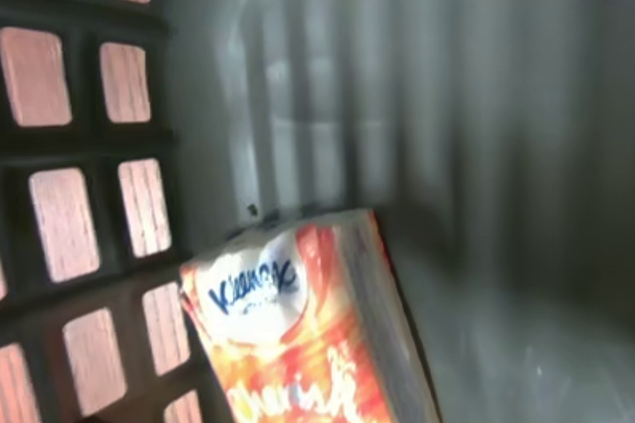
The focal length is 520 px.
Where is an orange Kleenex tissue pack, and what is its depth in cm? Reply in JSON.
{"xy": [316, 358], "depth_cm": 12.9}
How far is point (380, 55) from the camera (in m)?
0.136
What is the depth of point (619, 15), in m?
0.116
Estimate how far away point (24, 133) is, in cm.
11.1
